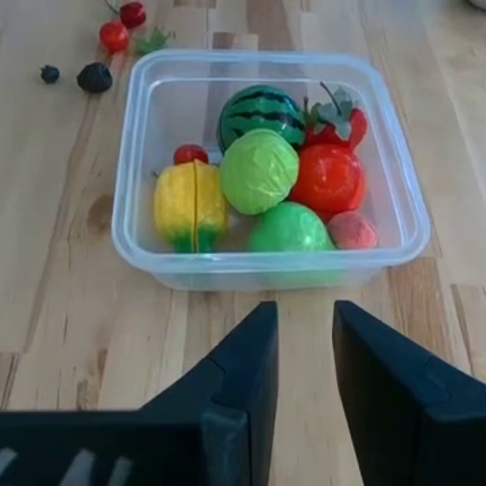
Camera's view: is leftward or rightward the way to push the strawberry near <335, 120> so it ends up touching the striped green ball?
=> leftward
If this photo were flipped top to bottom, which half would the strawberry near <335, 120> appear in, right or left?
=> right
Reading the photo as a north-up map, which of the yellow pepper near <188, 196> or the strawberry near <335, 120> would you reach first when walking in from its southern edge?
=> the yellow pepper
